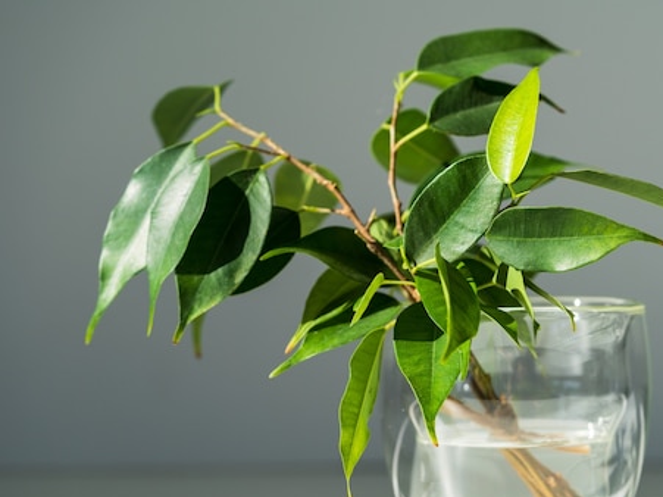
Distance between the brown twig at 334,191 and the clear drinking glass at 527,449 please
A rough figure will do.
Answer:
about 0.10 metres
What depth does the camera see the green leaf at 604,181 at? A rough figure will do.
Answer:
about 0.57 metres
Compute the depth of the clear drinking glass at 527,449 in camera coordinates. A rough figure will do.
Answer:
about 0.61 metres
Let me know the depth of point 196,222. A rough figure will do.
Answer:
about 0.58 metres
